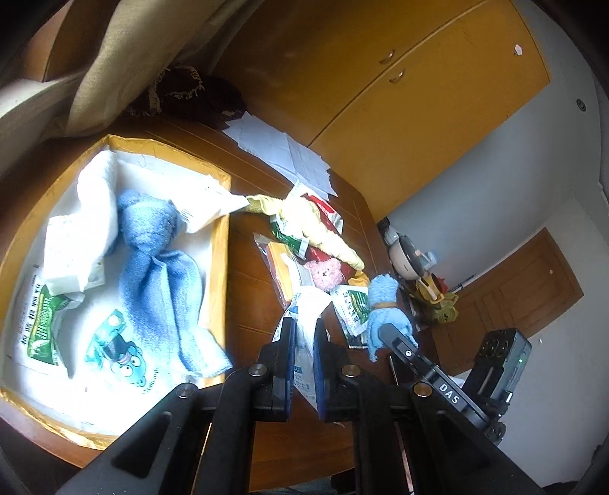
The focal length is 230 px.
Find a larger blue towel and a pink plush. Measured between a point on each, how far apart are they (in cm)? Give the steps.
Larger blue towel: at (159, 282), depth: about 17.6 cm
Pink plush: at (326, 273), depth: about 32.6 cm
Gap in the image plane: about 15.8 cm
Depth gap = 32.6 - 17.6 = 15.0 cm
Distance = sqrt(gap in the image plane^2 + depth gap^2) = sqrt(15.8^2 + 15.0^2) = 21.8 cm
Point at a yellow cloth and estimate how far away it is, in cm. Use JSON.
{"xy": [299, 210], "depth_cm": 32.9}
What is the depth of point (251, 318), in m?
0.247
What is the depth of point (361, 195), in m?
0.826
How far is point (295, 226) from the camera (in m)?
0.334
